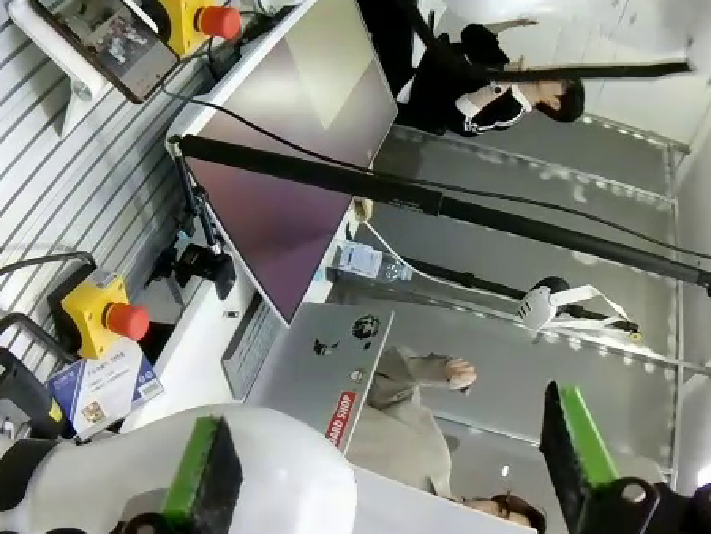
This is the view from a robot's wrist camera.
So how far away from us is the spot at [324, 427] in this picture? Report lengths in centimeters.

Estimated at 93 cm.

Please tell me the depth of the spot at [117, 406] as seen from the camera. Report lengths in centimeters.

It's about 61 cm away.

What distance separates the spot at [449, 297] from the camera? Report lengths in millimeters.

3192 mm, roughly.

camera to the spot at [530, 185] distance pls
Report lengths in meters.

About 3.42 m.

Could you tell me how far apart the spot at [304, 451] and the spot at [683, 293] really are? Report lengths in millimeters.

~3406 mm

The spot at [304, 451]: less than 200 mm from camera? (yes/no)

No

